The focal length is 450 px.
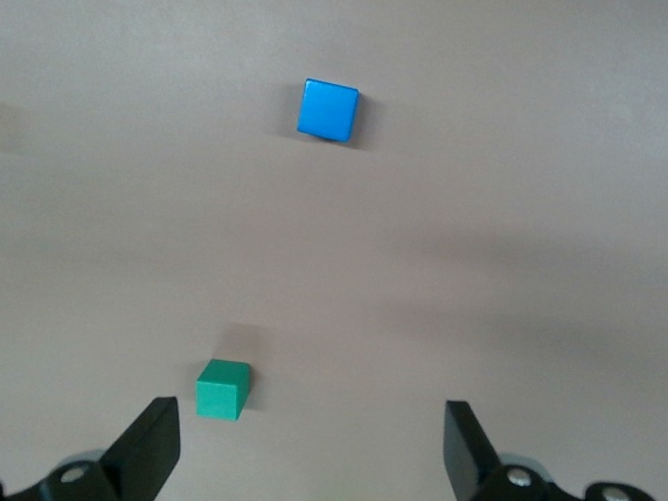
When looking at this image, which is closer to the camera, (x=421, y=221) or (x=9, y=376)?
(x=421, y=221)

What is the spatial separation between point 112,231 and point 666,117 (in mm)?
614

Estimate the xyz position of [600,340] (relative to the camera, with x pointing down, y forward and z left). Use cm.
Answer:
(10.5, 51.7, -31.2)

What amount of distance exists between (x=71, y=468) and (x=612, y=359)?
57.4cm

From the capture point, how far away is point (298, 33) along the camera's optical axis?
45.6 cm

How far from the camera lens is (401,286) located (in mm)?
520

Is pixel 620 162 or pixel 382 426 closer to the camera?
pixel 620 162

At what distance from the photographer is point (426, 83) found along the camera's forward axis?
45.9 centimetres

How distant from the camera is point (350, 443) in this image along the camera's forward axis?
58.5cm

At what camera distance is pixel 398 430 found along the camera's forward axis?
57.3 cm

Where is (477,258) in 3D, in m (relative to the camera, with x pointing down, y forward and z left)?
(0.009, 0.504, -0.161)

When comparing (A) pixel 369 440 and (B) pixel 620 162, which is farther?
(A) pixel 369 440

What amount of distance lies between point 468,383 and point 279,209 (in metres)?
0.309

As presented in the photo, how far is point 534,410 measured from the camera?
0.549 metres

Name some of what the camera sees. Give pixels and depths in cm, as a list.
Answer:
- blue cube (328, 110): 42.7 cm

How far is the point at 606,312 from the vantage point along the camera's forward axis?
507 millimetres

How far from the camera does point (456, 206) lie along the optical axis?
49.0 cm

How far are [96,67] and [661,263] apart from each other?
25.64 inches
